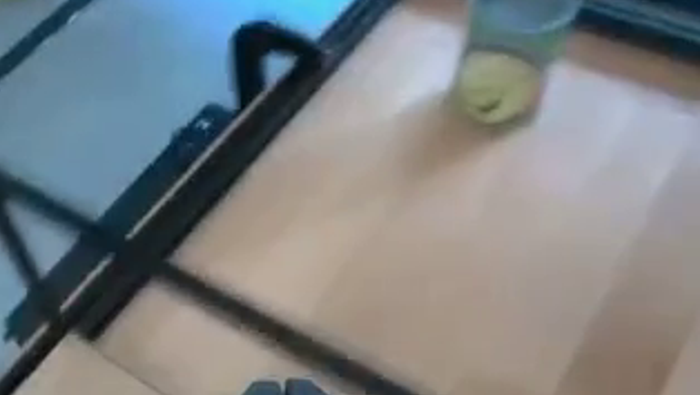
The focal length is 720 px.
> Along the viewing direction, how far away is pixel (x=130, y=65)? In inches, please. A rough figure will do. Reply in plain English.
Pixel (x=130, y=65) lies at roughly 75 in from the camera.
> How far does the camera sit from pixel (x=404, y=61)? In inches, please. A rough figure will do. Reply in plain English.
From where the picture was taken, pixel (x=404, y=61) is about 24 in away.
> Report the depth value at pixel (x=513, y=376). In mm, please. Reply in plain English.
Pixel (x=513, y=376) lies at roughly 424 mm from the camera.
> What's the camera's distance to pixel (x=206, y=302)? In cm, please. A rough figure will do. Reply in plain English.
From the viewpoint of this photo, pixel (x=206, y=302) is 24 cm away.
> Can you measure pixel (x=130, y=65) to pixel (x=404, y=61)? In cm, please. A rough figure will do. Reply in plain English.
The straight-line distance between pixel (x=130, y=65) and pixel (x=404, y=61) is 148 cm.
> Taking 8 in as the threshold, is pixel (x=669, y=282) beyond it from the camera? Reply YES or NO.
YES
